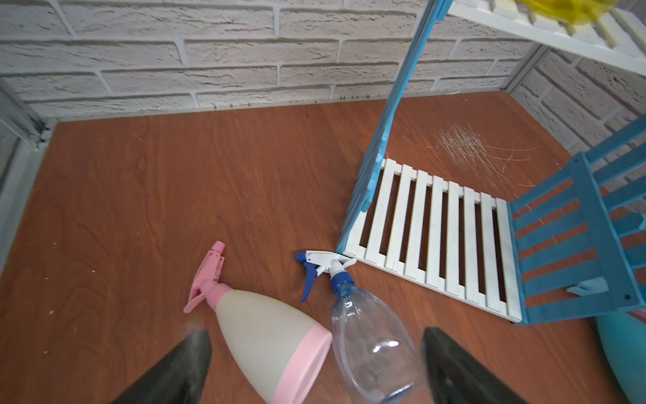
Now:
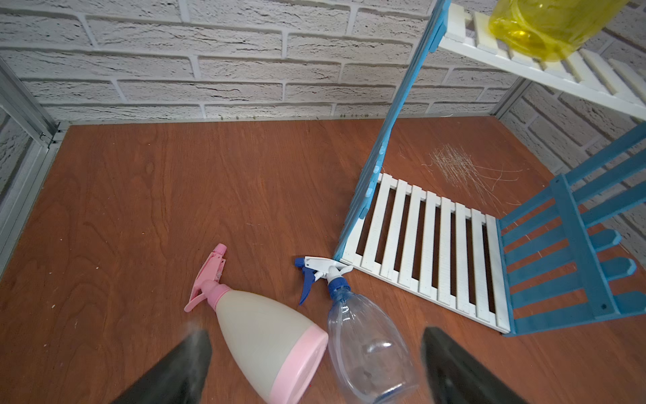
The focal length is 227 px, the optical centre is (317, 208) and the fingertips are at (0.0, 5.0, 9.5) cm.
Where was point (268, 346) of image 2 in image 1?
[269, 349]
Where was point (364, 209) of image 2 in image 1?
[366, 203]
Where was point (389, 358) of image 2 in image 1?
[395, 357]
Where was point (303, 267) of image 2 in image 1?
[305, 262]
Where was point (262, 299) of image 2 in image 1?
[263, 298]
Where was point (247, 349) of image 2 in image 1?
[249, 349]
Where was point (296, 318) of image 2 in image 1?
[298, 318]
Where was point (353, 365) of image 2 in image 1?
[358, 364]
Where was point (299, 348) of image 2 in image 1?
[303, 348]
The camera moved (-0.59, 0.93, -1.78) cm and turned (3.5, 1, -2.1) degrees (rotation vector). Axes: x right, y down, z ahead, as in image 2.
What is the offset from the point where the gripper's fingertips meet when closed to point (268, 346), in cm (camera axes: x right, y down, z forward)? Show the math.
Match in image 1: (269, 349)
Lens distortion: small
Corrected for the turn = (269, 349) rotated by (-3.5, -1, 2.1) degrees = (257, 368)
Parallax in y = 368 − 346 = 22 px
Pixels from centre = 368 − 208 = 160 px
Depth = (focal length × move down − pixels from centre × move ahead) ÷ parallax = (227 × 0.93 − 160 × (-1.78)) ÷ 22 = (211.11 − (-284.8)) ÷ 22 = 495.91 ÷ 22 = 22.5 cm
Right of the camera ≈ -4.9 cm
Down from the camera ≈ 12.8 cm
From the fingertips = (right, down, depth) − fingertips = (-4.9, 12.8, 22.5) − (0.0, 5.0, 9.5) = (-4.9, 7.8, 13.0) cm
Between the fingers? no
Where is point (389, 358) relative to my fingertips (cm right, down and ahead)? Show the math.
Match in image 1: (395, 357)
Lens distortion: small
Corrected for the turn = (395, 357) rotated by (-3.5, -1, 2.1) degrees = (388, 380)
Parallax in y = 380 − 358 = 22 px
Pixels from centre = 380 − 208 = 172 px
Depth = (focal length × move down − pixels from centre × move ahead) ÷ parallax = (227 × 0.93 − 172 × (-1.78)) ÷ 22 = (211.11 − (-306.16)) ÷ 22 = 517.27 ÷ 22 = 23.5 cm
Right of the camera ≈ 7.4 cm
Down from the camera ≈ 14.5 cm
From the fingertips = (right, down, depth) − fingertips = (7.4, 14.5, 23.5) − (0.0, 5.0, 9.5) = (7.4, 9.5, 14.0) cm
Between the fingers? no
